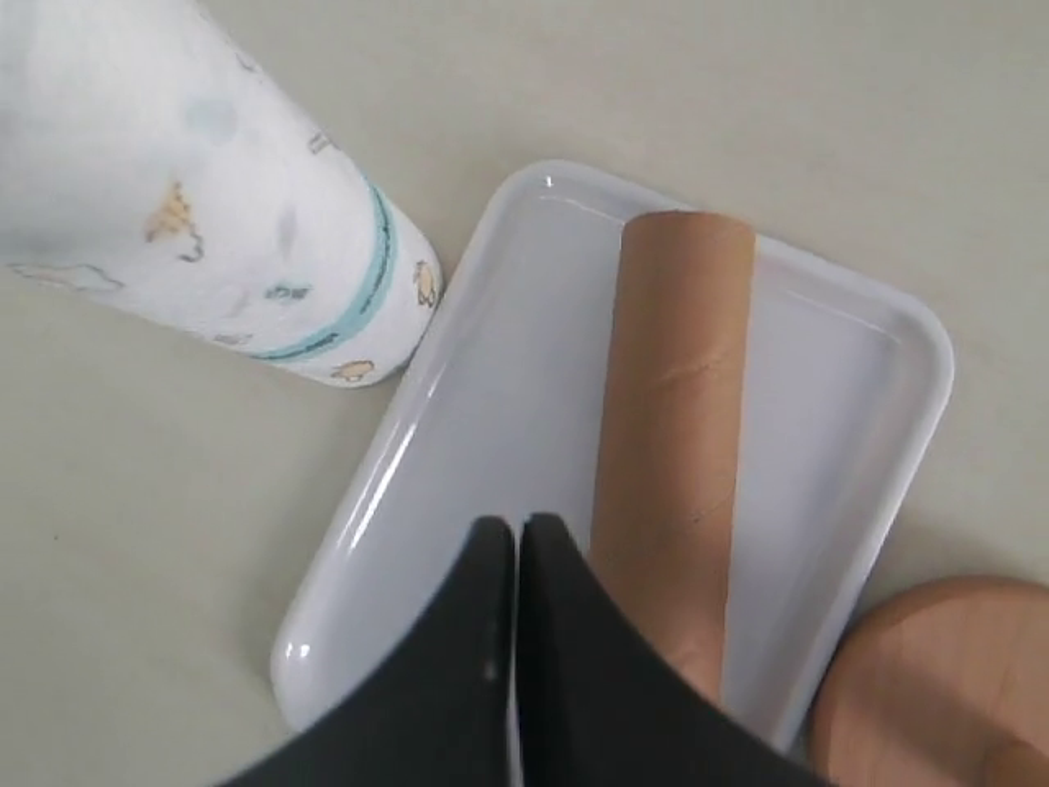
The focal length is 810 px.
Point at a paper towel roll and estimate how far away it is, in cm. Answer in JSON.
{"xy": [172, 192], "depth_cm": 18.9}
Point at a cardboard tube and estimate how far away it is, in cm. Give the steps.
Position in the image: (664, 495)
Endpoints: (600, 448), (736, 459)
Size in the image = sqrt((736 - 600)**2 + (459 - 448)**2) = 136 px
Physical size ~ 4.9 cm
Depth = focal length * physical size / size in the image = 810 * 4.9 / 136 = 29.2 cm
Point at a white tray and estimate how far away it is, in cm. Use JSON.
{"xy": [489, 427], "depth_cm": 34.8}
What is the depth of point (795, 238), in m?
0.34
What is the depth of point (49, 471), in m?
0.39
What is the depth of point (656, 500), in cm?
28.2
